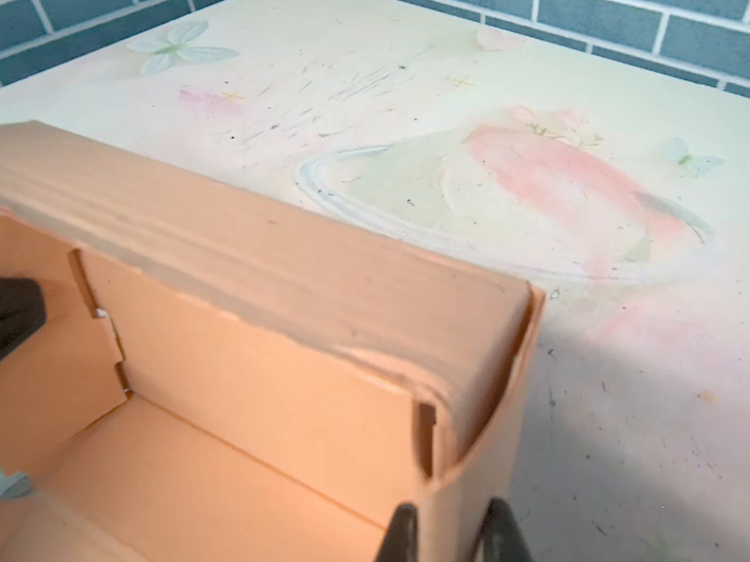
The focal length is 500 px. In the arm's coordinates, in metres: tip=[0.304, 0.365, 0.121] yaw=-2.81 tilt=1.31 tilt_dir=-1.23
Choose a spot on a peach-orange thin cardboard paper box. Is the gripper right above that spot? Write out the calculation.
Peach-orange thin cardboard paper box: pixel (228, 508)
Going straight down, the gripper lands at: (440, 527)
Error right in the picture ≈ -0.075 m
Error up in the picture ≈ 0.036 m
Picture right, in the arm's axes = (cos(yaw), sin(yaw)) = (cos(-2.81), sin(-2.81)) = (-0.946, -0.326)
Picture up, in the arm's axes = (-sin(yaw), cos(yaw)) = (0.326, -0.946)
Move = error right · picture right + error up · picture up = -0.075 · (-0.946, -0.326) + 0.036 · (0.326, -0.946) = (0.083, -0.010) m
Goal = tip + move = (0.304, 0.365) + (0.083, -0.010) = (0.387, 0.355) m
Length of the move = √(0.083² + (-0.010)²) = 0.084 m
Lined up (within 0.02 m)? 0.084 ≥ 0.02, so no
